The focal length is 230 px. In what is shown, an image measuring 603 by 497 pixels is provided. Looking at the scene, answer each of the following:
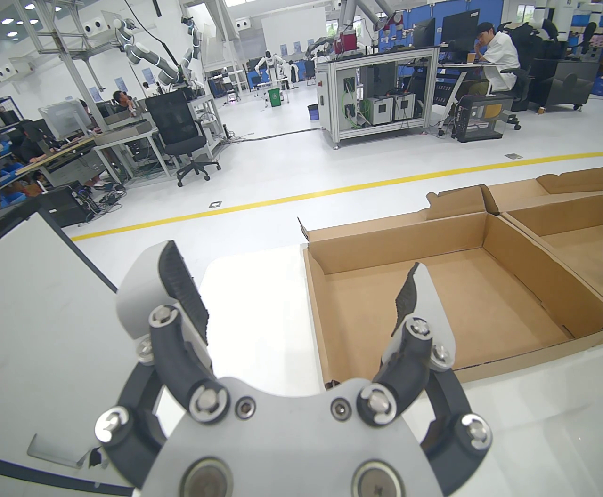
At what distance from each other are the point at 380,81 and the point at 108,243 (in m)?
3.765

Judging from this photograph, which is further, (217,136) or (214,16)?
(214,16)

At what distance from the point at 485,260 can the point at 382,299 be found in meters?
0.194

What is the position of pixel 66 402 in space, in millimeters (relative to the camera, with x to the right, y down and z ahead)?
(-441, 292, 392)

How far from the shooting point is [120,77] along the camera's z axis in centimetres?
396.7

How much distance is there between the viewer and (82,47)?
303.6cm

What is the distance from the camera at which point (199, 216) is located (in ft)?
7.230

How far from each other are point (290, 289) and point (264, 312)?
0.063 m

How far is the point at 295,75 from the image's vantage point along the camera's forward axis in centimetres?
576.6

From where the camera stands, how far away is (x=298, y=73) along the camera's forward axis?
5789mm

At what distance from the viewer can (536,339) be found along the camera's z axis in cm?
25.4

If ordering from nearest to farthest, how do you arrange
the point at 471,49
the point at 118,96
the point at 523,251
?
1. the point at 523,251
2. the point at 471,49
3. the point at 118,96

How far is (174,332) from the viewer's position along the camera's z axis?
7.4 centimetres

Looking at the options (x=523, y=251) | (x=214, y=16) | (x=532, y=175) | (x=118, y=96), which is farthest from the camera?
(x=214, y=16)

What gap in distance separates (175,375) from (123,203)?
11.913ft

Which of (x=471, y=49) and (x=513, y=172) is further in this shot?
(x=471, y=49)

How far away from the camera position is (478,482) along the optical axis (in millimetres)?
176

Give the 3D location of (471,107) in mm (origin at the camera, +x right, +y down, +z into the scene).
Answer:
(1962, -1600, 2341)

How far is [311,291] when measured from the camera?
299 mm

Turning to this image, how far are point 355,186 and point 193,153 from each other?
8.140ft

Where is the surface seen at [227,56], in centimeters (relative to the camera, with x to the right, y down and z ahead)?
(-172.9, -504.8, 556.0)

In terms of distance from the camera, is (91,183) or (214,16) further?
(214,16)

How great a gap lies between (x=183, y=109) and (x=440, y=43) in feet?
10.578
